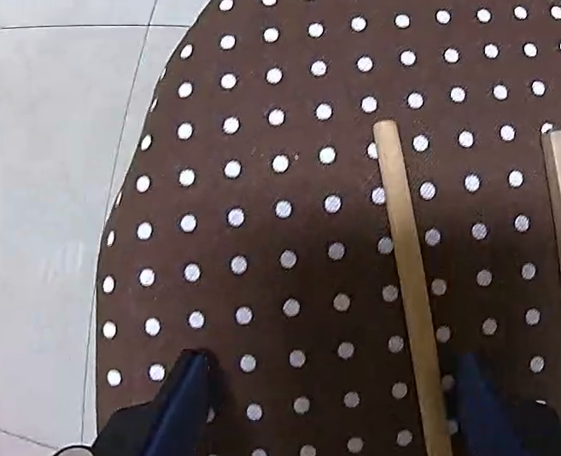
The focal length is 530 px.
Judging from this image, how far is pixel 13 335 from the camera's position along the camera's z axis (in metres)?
0.845

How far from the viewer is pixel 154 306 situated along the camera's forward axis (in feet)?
0.415

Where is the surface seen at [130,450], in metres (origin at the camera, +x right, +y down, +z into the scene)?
(-0.025, 0.036, 0.079)

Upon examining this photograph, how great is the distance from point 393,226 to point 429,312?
0.022m

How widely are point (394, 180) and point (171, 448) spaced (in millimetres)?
79

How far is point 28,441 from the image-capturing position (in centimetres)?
81.9

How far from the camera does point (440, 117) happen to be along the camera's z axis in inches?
4.95

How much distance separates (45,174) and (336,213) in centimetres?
87.4

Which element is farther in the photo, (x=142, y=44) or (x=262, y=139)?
(x=142, y=44)

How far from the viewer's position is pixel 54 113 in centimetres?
89.3

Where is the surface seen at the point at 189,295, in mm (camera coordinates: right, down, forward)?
(-22, 16, 126)

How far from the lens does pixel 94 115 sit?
2.904ft

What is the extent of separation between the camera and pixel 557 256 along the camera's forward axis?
11.8 centimetres

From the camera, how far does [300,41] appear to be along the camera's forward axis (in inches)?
5.21

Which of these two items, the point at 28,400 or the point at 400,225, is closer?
the point at 400,225

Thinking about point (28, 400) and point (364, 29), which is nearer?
point (364, 29)

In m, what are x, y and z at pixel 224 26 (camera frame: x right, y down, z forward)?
(-0.016, -0.054, 0.135)

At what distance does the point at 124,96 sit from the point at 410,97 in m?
0.842

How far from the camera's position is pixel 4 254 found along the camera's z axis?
34.04 inches

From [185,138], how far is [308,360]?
6.3cm

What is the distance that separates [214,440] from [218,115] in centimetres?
8.1
